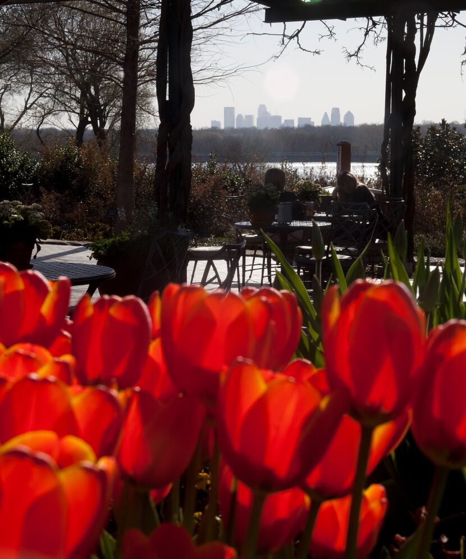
Between the orange tulip at <373, 347> and the spot at pixel <335, 476>, what's the distance? [centimeters] Leave out the unit. 7.1
What depth would a depth sensor at the camera report for the spot at pixel <279, 309>? [centimeters] Leave out the unit. 56.6
Camera-to-orange tulip at <373, 347> range? [centimeters] Leave out the unit. 55.6
So is the spot at pixel <388, 349> further from the camera than 30 cm, would you say? yep
does the camera sit more than 20 cm from the spot at pixel <335, 476> yep
depth from camera for the spot at pixel <377, 362>
[centimeters] Leave out the unit. 55.5
